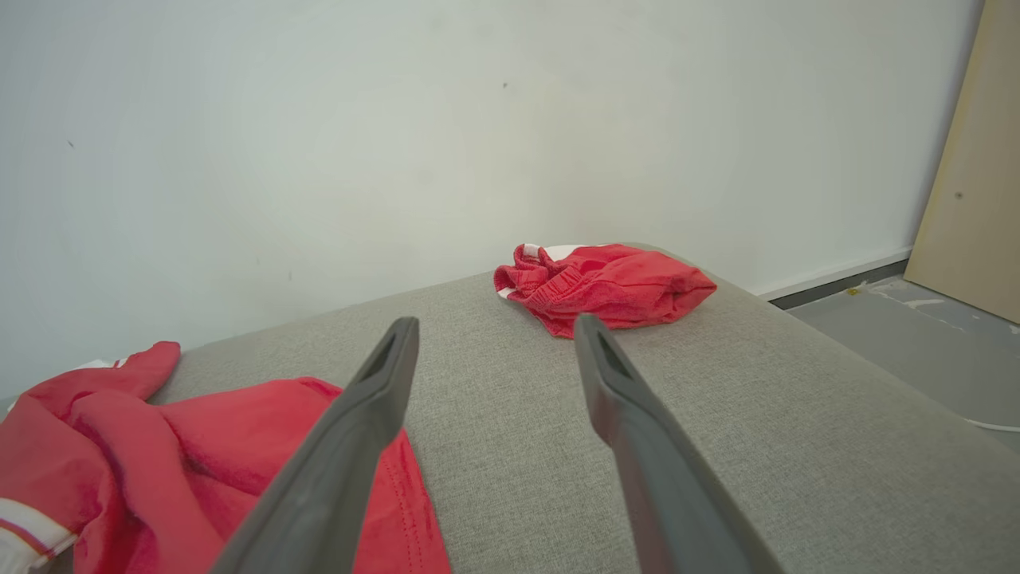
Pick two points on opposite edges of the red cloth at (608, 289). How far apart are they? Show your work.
True size ≈ 19.1 cm
Endpoints: (499, 291), (715, 289)
Size in the image = √((715 − 499)² + (291 − 289)²) = 216 px
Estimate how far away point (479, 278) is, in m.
0.46
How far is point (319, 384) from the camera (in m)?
0.28
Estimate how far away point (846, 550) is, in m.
0.17
